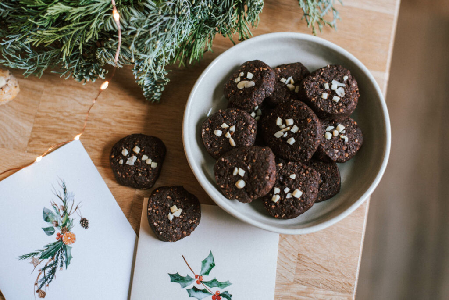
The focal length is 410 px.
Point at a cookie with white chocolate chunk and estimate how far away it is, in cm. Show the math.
Location: (245, 173)
Edge pixels: (217, 183), (275, 162)
Apparent size = √((275 - 217)² + (183 - 162)²) = 62 px
Real size ≈ 5.1 cm
Distance = focal length × real size / apparent size = 410 × 5.1 / 62 = 33.7 cm
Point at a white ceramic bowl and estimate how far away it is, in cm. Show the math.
Location: (349, 170)
Edge pixels: (202, 75), (379, 180)
Apparent size = √((379 - 202)² + (180 - 75)²) = 206 px
Real size ≈ 18.1 cm
Distance = focal length × real size / apparent size = 410 × 18.1 / 206 = 36.0 cm
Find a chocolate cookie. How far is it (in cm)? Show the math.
Location: (292, 131)
Edge pixels: (274, 109), (312, 155)
Apparent size = √((312 - 274)² + (155 - 109)²) = 60 px
Real size ≈ 5.1 cm
Distance = focal length × real size / apparent size = 410 × 5.1 / 60 = 34.9 cm
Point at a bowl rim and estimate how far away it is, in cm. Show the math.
Location: (241, 215)
Edge pixels: (194, 175), (383, 98)
Apparent size = √((383 - 194)² + (175 - 98)²) = 204 px
Real size ≈ 17.1 cm
Distance = focal length × real size / apparent size = 410 × 17.1 / 204 = 34.4 cm
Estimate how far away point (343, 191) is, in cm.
36.2
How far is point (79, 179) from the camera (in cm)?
37.4
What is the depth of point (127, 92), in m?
0.386
